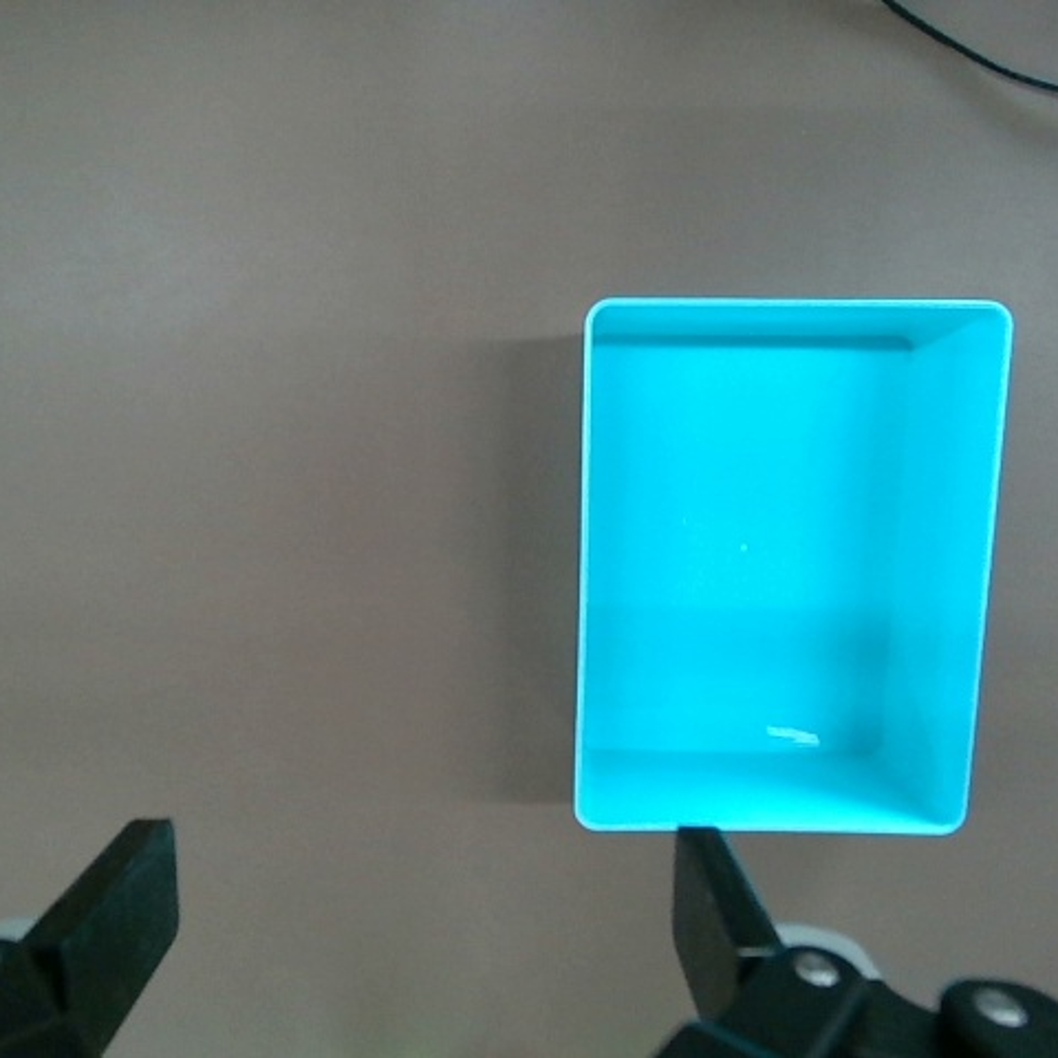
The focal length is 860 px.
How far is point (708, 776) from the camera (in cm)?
58.8
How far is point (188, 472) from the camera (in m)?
0.60
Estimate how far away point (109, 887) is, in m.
0.12
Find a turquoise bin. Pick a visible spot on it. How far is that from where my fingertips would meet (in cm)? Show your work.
Where the fingertips would meet: at (434, 843), depth ≈ 16.4 cm
Turquoise bin: at (790, 457), depth ≈ 58.9 cm
Forward = object depth - fingertip depth = 58.9 - 16.4 = 42.5 cm
Right of the fingertips ≈ 21.8 cm
Down from the fingertips ≈ -11.2 cm
Total distance = √(forward² + right² + down²) = √(42.5² + 21.8² + (-11.2)²) = 49.1 cm
